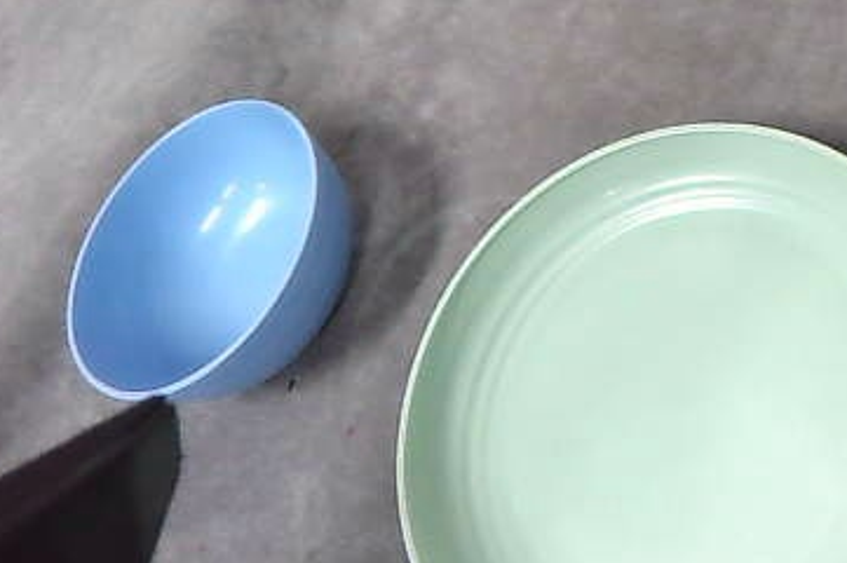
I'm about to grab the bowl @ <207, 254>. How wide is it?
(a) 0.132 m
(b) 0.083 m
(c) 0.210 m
a

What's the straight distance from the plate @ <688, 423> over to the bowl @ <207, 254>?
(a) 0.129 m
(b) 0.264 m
b

